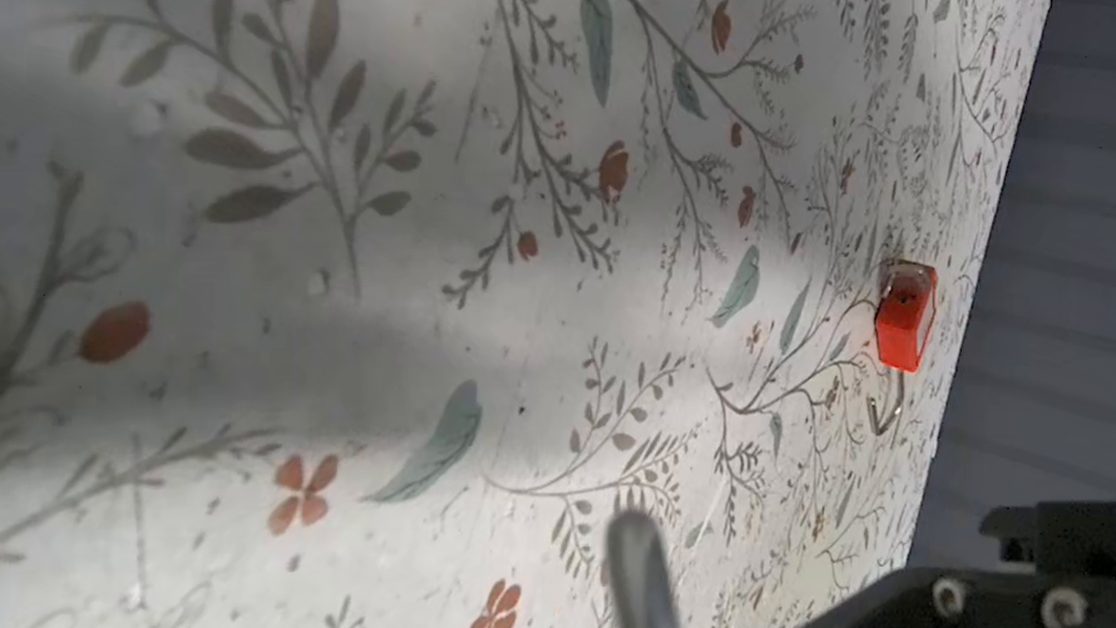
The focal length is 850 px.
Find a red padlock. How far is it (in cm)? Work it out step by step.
Position in the image: (907, 307)
Endpoints: (894, 369), (915, 263)
Apparent span = sqrt((915 - 894)^2 + (369 - 263)^2) = 108 px
Physical span: about 5.9 cm
Distance from the camera = focal length * physical span / apparent span = 850 * 5.9 / 108 = 46.4 cm
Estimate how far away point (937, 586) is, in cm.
13.7
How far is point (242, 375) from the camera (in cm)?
11.3
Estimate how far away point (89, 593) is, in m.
0.101
